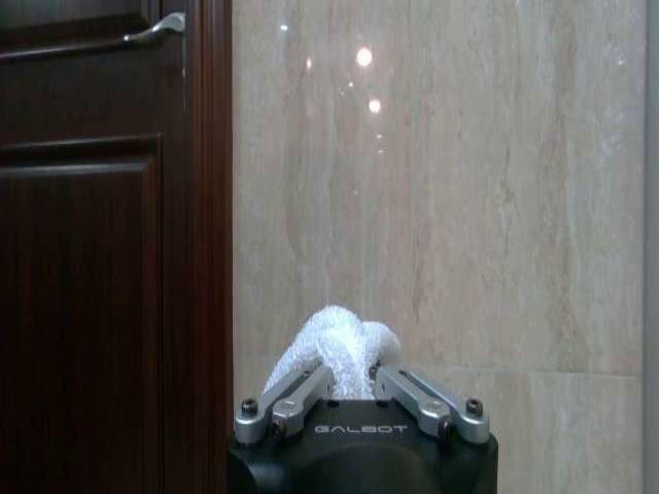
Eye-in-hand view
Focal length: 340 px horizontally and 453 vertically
<question>How much distance lies between the spot at <319, 250> and the spot at <53, 218>, point to point in centimeters? Roughly is fine. Leave out the unit.</question>
<answer>57</answer>
<question>please estimate depth for the spot at <211, 98>
Answer in centimeters. Roughly is fine. Leave out the unit.</question>
<answer>46</answer>
<question>How much more distant from the viewpoint is the spot at <53, 218> than the spot at <450, 153> in centimeters? Roughly is fine. Leave out the unit.</question>
<answer>23</answer>
<question>Is the spot at <539, 44> out past 20 cm from the camera? (yes/no)</question>
<answer>yes</answer>
<question>Is the spot at <319, 250> more distant from the camera than 25 cm? (yes/no)</question>
<answer>yes</answer>
<question>Tell me the distance from the viewpoint to the spot at <28, 433>. Answer in centimeters. Roughly is fine. Leave out the unit.</question>
<answer>67</answer>
<question>please estimate depth for the spot at <543, 192>
Answer in centimeters. Roughly is fine. Leave out the unit.</question>
<answer>40</answer>
<question>Measure the straight-line distance from the spot at <211, 98> to the spot at <539, 44>. Answer in centimeters. Roughly is fine. Leave out the unit.</question>
<answer>42</answer>
